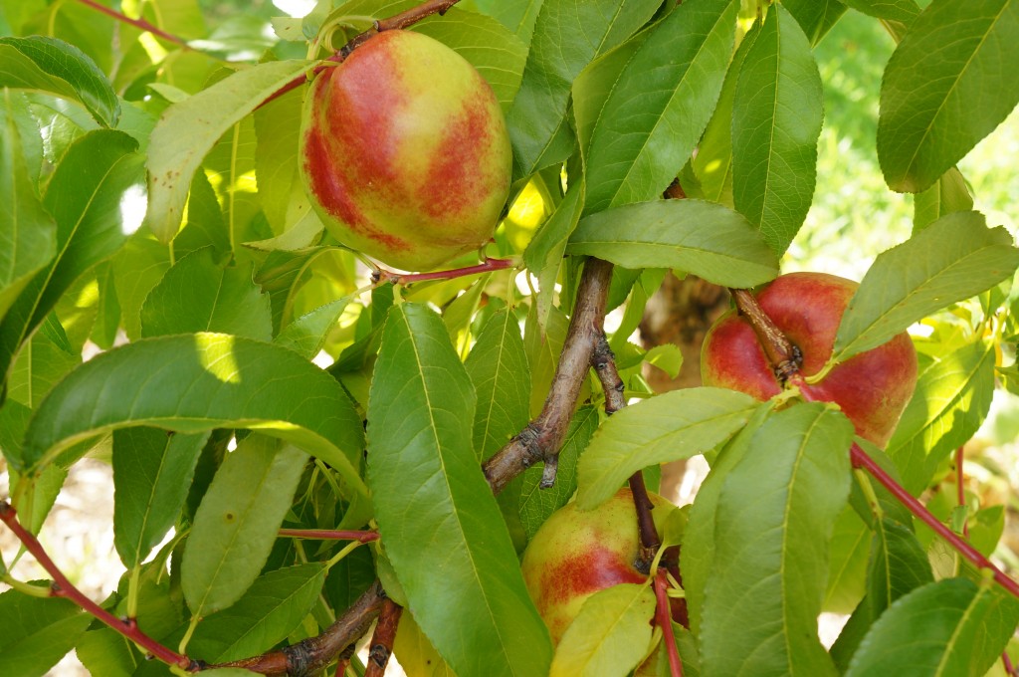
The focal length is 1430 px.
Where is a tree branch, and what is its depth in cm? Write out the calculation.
Pixel: (560, 388)
Edge pixels: (498, 493), (611, 264)
Size in pixels = √((611 − 498)² + (493 − 264)²) = 255 px
Actual size ≈ 7.9 cm
Distance from the camera = focal length × actual size ÷ size in pixels = 1430 × 7.9 ÷ 255 = 44.3 cm
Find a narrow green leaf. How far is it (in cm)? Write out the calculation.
Pixel: (203, 397)
Edge pixels: (50, 394), (352, 404)
Size in pixels = √((352 − 50)² + (404 − 394)²) = 302 px
Actual size ≈ 8.1 cm
Distance from the camera = focal length × actual size ÷ size in pixels = 1430 × 8.1 ÷ 302 = 38.4 cm
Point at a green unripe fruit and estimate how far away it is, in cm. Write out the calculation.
Pixel: (406, 151)
Edge pixels: (371, 39), (440, 263)
Size in pixels = √((440 − 371)² + (263 − 39)²) = 234 px
Actual size ≈ 6.9 cm
Distance from the camera = focal length × actual size ÷ size in pixels = 1430 × 6.9 ÷ 234 = 42.2 cm
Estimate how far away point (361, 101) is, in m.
0.414
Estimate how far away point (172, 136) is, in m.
0.396
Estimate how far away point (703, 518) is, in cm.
40.1
